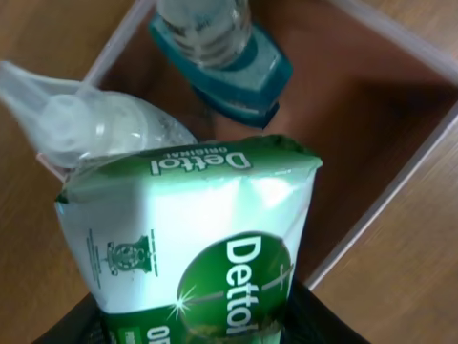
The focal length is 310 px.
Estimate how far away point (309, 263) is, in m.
0.203
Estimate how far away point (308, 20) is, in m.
0.221
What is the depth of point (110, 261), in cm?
5.9
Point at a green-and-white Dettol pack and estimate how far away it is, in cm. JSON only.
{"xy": [183, 215], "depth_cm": 5.7}
